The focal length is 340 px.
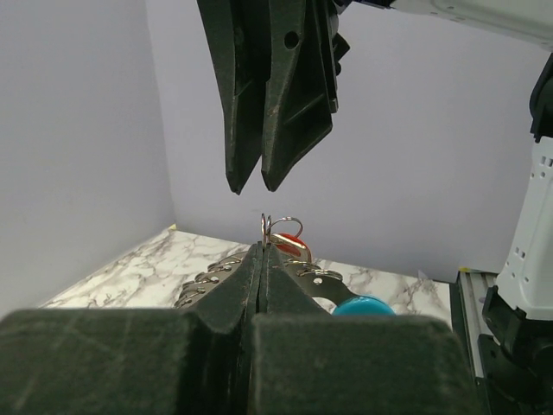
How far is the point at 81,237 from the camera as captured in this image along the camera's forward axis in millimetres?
705

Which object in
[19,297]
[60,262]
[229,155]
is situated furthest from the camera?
[60,262]

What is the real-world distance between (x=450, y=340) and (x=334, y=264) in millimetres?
750

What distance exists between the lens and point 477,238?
0.691 m

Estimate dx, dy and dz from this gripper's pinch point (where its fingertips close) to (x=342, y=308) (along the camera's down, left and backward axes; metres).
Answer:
(0.028, -0.037, -0.014)

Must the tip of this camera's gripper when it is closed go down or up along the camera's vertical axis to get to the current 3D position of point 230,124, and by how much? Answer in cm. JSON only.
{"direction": "up", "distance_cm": 6.8}

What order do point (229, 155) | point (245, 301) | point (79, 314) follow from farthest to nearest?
point (229, 155) → point (245, 301) → point (79, 314)

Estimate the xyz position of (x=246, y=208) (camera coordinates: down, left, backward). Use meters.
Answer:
(-0.007, 0.083, -0.875)

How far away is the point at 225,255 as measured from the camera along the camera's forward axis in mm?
802

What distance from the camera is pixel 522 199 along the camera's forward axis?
63.6cm

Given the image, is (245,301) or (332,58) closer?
(245,301)

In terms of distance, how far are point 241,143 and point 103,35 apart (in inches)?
26.24

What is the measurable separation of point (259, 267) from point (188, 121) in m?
0.801

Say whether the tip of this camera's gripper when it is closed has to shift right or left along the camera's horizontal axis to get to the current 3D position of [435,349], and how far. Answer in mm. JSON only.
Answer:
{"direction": "right", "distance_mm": 21}

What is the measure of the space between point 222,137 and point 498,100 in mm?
577

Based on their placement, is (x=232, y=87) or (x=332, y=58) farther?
(x=332, y=58)

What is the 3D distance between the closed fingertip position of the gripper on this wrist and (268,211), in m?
0.704

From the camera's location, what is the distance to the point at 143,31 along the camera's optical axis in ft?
2.533

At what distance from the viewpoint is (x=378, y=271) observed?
73.4 centimetres

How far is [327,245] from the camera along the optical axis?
82.4 cm

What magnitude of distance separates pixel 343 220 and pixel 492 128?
1.121ft

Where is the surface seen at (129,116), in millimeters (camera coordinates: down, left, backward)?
(-219, 344, -772)

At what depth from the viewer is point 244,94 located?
0.204 metres

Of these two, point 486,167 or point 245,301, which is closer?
point 245,301

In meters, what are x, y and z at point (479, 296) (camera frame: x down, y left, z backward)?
(0.164, -0.387, -0.645)

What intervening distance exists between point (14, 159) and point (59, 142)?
0.282 feet

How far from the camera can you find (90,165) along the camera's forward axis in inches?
27.49
